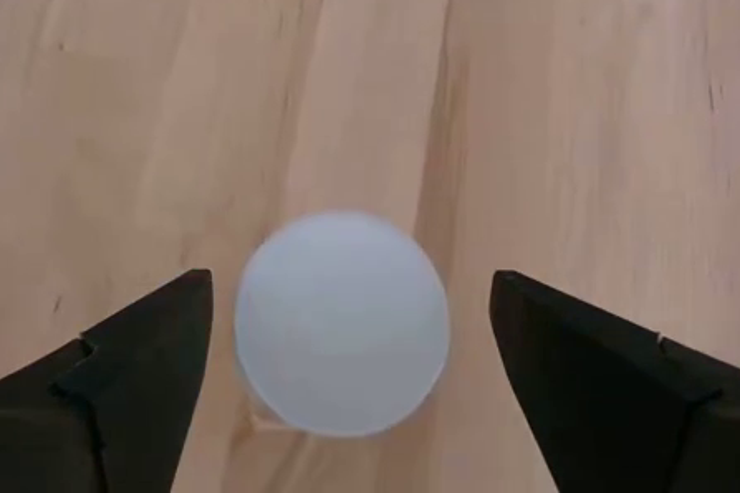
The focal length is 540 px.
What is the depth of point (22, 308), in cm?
16.3
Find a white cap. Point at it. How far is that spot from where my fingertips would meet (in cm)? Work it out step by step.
Where the fingertips would meet: pixel (362, 291), depth ~ 10.9 cm
White cap: pixel (341, 326), depth ~ 10.8 cm
Forward = object depth - fingertip depth = 10.8 - 10.9 = -0.1 cm
Right of the fingertips ~ -0.4 cm
Down from the fingertips ~ 0.7 cm
Total distance = sqrt(forward**2 + right**2 + down**2) = sqrt((-0.1)**2 + (-0.4)**2 + 0.7**2) = 0.8 cm
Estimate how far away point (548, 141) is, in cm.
19.3
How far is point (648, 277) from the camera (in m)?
0.186
